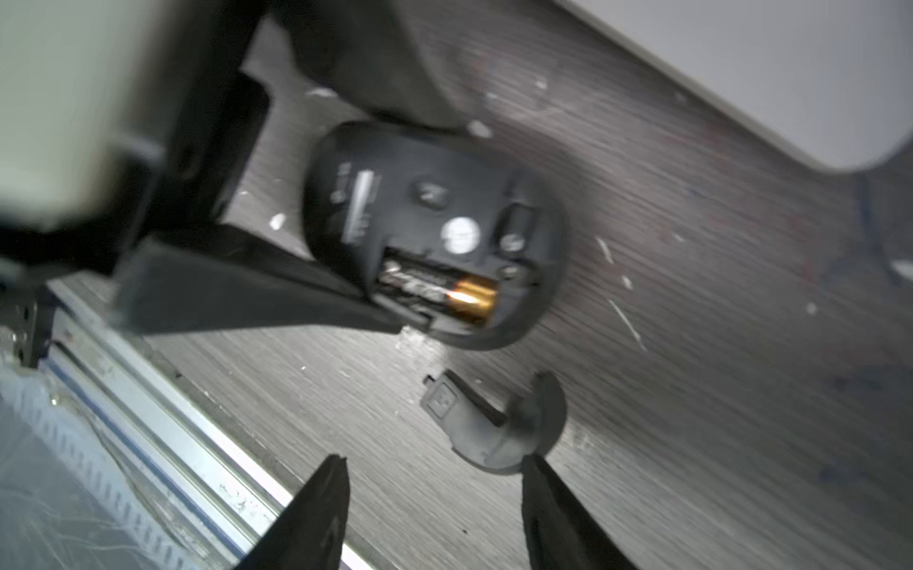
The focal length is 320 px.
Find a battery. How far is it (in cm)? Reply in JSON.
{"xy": [464, 293], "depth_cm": 9.9}
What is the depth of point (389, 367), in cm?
15.1
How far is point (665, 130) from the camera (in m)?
0.11
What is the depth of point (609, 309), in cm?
11.9
